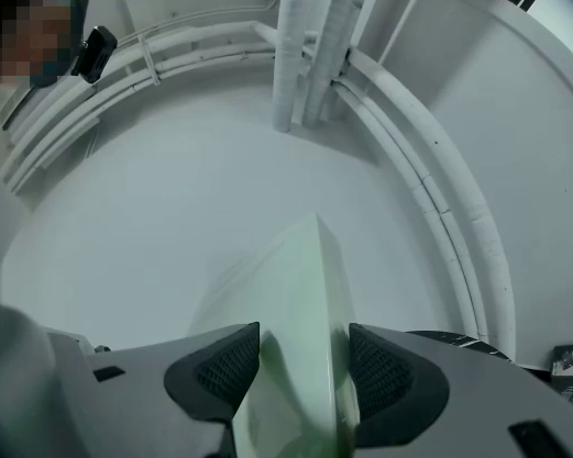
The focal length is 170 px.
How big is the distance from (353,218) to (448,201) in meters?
0.448

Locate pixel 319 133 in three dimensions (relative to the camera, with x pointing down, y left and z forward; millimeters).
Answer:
(-632, -204, 1012)

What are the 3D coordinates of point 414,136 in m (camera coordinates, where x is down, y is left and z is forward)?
(-0.397, -0.509, 0.531)

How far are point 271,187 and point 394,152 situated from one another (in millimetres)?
599

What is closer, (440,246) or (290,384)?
(290,384)

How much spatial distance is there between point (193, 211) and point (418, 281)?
125.5 cm

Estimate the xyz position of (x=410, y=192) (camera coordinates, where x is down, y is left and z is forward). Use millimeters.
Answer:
(-222, -692, 788)

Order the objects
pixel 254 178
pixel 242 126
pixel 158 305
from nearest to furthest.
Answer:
pixel 158 305
pixel 254 178
pixel 242 126

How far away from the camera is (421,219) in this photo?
2.498 feet

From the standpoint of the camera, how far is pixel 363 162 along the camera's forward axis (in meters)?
0.967

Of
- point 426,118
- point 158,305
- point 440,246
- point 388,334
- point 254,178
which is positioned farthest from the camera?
point 254,178

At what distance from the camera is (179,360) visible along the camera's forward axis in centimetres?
4.2

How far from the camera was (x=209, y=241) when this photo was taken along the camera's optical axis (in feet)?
2.383

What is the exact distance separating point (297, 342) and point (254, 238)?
678mm

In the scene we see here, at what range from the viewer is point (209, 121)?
38.65 inches

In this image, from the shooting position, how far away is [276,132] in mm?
980

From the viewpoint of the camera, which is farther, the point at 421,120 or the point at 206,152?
the point at 206,152

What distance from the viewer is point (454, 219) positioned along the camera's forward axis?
1.454 feet

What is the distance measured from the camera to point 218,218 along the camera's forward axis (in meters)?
0.765

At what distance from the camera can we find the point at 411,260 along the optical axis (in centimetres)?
77.6

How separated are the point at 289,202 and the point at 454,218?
2.352ft

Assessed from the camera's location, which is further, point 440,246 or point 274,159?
point 274,159

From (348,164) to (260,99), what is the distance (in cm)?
82.3
